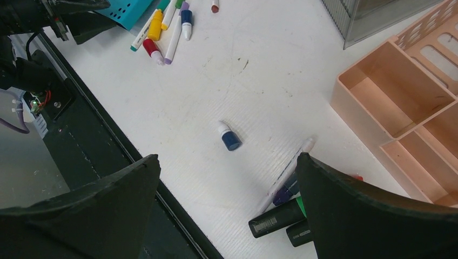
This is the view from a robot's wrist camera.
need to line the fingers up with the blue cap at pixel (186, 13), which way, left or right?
left
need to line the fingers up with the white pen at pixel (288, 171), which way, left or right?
right
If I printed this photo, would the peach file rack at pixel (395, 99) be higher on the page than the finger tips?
yes
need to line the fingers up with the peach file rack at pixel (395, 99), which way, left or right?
right
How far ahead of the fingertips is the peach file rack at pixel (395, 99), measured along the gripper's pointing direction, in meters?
0.13 m
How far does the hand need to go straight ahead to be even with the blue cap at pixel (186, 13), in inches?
13 in
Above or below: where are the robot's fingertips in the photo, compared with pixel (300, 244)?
above
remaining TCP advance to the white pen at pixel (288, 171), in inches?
3 in
